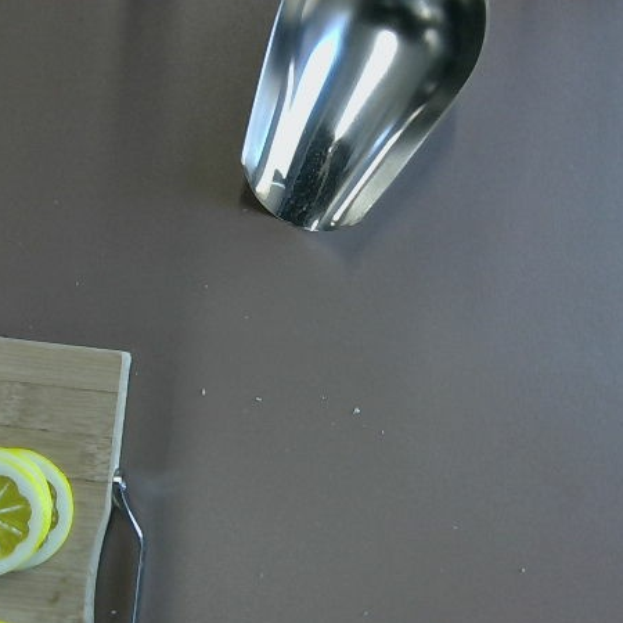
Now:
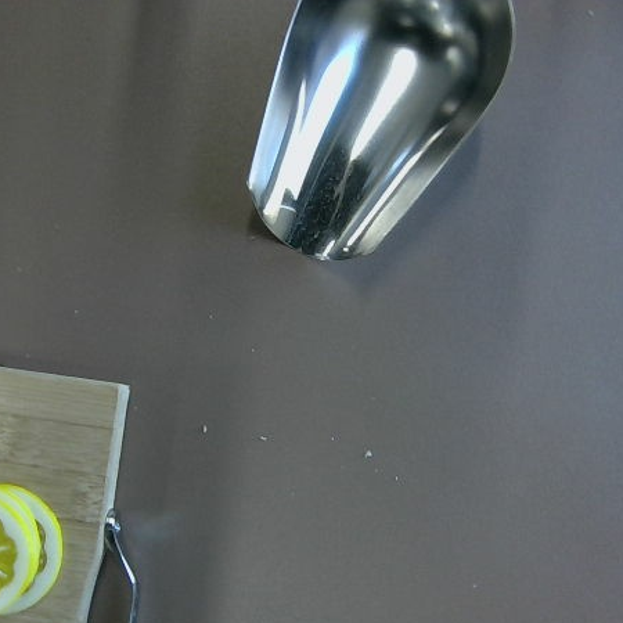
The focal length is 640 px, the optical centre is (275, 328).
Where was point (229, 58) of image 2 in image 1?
[218, 39]
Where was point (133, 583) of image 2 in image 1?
[140, 537]
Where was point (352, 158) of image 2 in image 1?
[337, 135]
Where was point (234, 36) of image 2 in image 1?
[223, 17]
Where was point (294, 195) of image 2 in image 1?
[282, 173]
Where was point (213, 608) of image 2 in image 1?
[215, 558]
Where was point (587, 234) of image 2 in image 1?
[554, 204]
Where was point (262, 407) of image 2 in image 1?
[257, 371]
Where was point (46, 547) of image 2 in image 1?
[58, 505]
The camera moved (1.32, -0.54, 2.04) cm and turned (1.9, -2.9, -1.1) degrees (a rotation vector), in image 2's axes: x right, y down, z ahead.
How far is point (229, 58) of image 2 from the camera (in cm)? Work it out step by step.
Match in image 1: (218, 39)
Lens distortion: small
With the camera's turn undone = (218, 39) rotated by (-1.9, 2.9, 1.1) degrees = (256, 64)
Shift in x = 256 - 229 = 27 px
Pixels from centre = 256 - 275 = -19 px
Depth = (focal length * move right - pixels from centre * move ahead) / shift = (640 * 1.32 - (-19) * 2.04) / 27 = (844.8 - (-38.76)) / 27 = 883.56 / 27 = 32.7 cm
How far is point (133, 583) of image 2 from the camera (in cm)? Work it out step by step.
Match in image 1: (140, 537)
Lens distortion: small
With the camera's turn undone = (140, 537) rotated by (-1.9, 2.9, 1.1) degrees = (168, 556)
Shift in x = 168 - 133 = 35 px
Pixels from centre = 168 - 275 = -107 px
Depth = (focal length * move right - pixels from centre * move ahead) / shift = (640 * 1.32 - (-107) * 2.04) / 35 = (844.8 - (-218.28)) / 35 = 1063.08 / 35 = 30.4 cm
